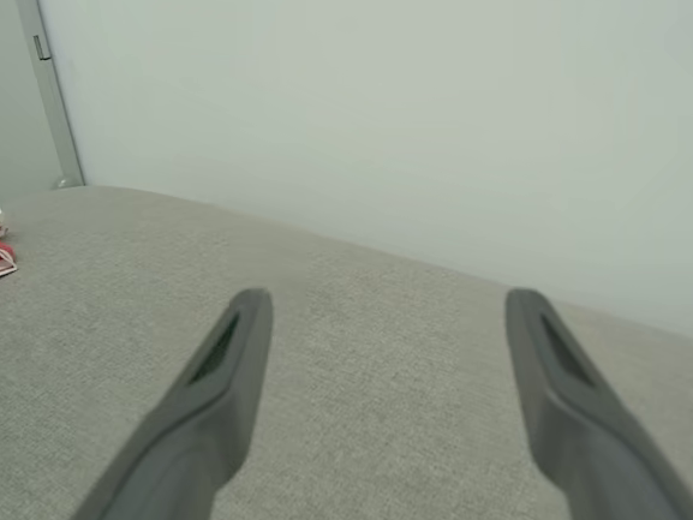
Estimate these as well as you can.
[INFO] the spot at <450, 58> camera depth: 58 cm
[INFO] the spot at <144, 506> camera depth: 7 cm
[INFO] the spot at <371, 410> camera depth: 31 cm
